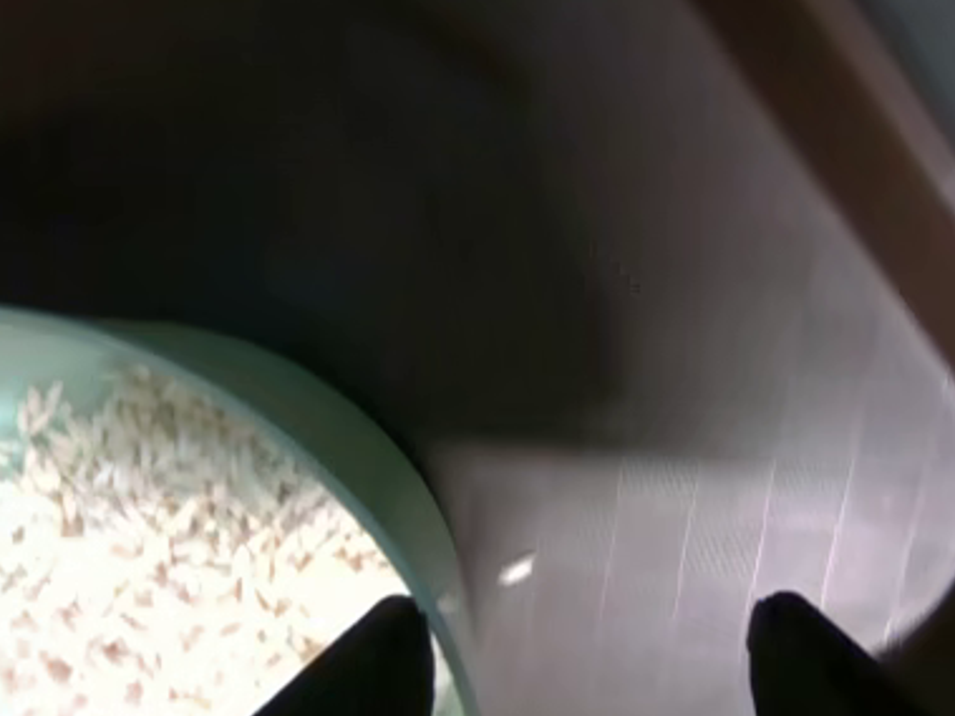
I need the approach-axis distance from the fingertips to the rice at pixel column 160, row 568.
4cm
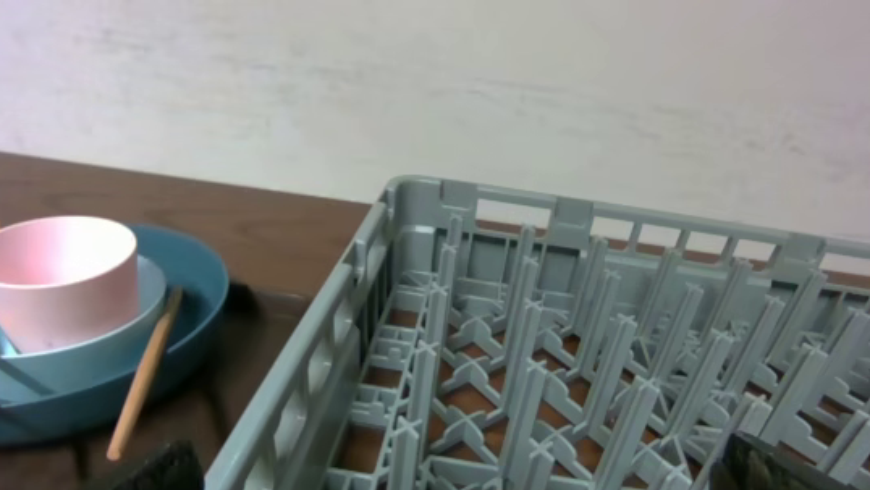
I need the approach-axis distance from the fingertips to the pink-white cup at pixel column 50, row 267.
20cm
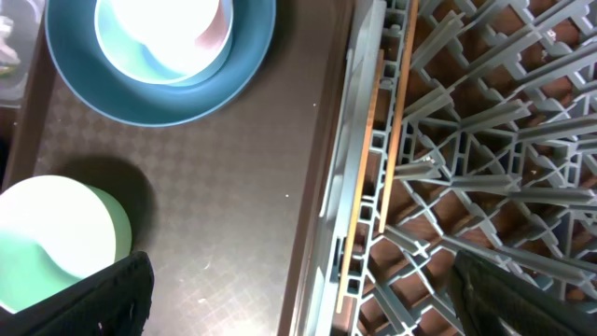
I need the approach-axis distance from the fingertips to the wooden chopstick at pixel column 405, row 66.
22cm
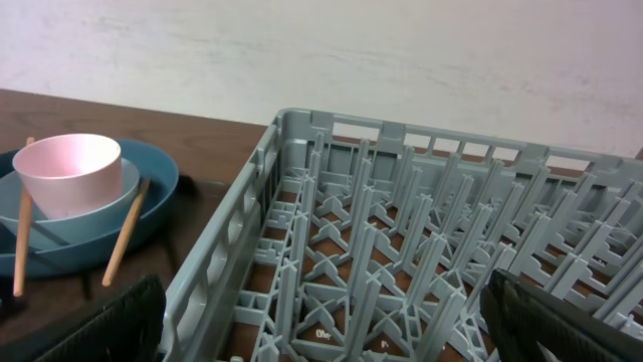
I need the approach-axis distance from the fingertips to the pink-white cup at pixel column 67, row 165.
20cm
